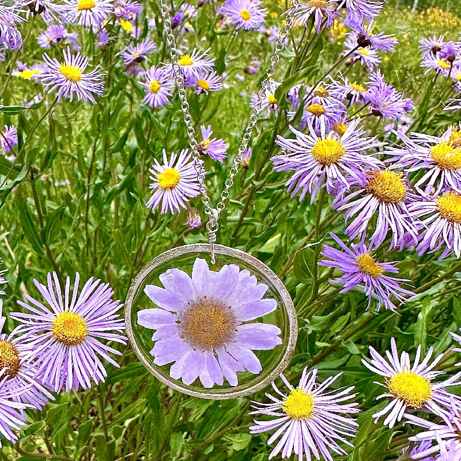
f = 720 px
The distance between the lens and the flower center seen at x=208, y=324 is 15.6 centimetres.
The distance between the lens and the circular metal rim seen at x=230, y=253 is 15.8 centimetres.
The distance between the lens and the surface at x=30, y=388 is 14.7 centimetres.
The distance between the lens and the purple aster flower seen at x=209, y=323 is 15.6 centimetres.
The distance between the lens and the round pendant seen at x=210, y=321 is 15.6 centimetres.
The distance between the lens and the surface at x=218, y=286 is 15.7 centimetres.
